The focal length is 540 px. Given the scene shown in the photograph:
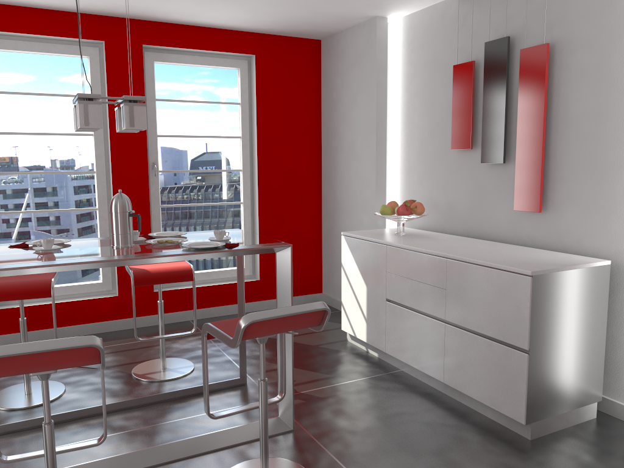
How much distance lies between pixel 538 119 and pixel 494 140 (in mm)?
361

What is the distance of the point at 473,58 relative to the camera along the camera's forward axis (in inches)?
149

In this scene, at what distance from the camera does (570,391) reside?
2.86 metres

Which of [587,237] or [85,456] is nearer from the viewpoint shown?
[85,456]

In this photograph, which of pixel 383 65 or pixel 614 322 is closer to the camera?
pixel 614 322

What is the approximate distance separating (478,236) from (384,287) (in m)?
0.78

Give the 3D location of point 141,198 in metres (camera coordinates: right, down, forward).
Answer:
(-1.46, -0.31, 4.63)

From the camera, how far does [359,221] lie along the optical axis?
4.84 metres

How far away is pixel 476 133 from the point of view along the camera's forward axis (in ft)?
12.5

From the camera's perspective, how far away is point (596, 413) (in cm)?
299

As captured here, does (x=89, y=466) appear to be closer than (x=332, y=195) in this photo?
Yes

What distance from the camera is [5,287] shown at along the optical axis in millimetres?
3080

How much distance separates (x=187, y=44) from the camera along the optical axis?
4660 mm

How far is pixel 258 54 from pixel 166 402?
10.5ft

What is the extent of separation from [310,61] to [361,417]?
3.49 m

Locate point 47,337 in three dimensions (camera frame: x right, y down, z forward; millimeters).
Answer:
(-2143, 843, 4385)

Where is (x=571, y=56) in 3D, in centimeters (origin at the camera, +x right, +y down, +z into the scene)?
(149, -102, 311)

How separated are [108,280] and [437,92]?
3149 mm

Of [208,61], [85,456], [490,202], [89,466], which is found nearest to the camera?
[89,466]

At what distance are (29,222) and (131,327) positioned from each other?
1.19 meters

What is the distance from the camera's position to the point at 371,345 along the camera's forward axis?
12.9ft

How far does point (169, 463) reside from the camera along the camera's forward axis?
256cm

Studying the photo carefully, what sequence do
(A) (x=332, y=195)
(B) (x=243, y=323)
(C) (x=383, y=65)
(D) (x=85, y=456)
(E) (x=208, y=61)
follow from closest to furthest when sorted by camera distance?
1. (B) (x=243, y=323)
2. (D) (x=85, y=456)
3. (C) (x=383, y=65)
4. (E) (x=208, y=61)
5. (A) (x=332, y=195)
